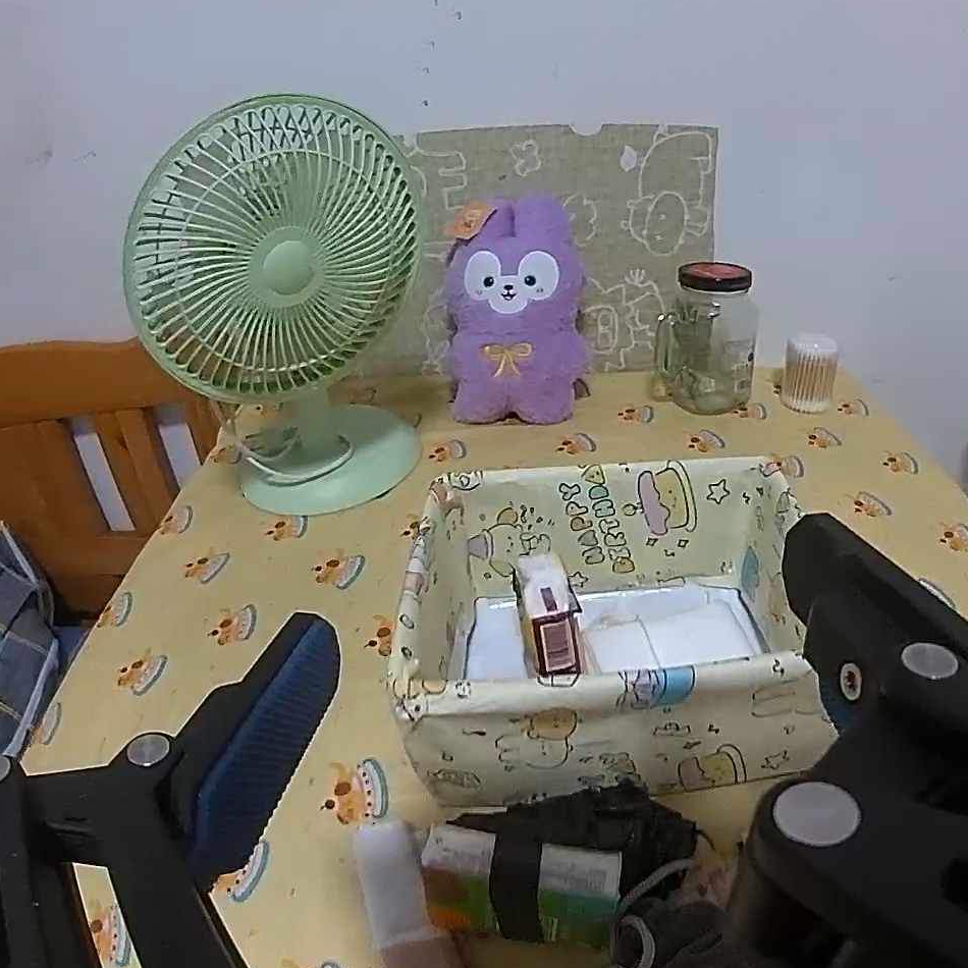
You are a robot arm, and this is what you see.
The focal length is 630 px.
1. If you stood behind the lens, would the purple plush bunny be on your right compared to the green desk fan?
Yes.
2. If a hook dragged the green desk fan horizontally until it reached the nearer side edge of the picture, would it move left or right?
Left.
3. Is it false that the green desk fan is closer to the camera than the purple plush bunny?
No.
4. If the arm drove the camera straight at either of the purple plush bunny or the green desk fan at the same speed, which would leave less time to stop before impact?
The green desk fan.
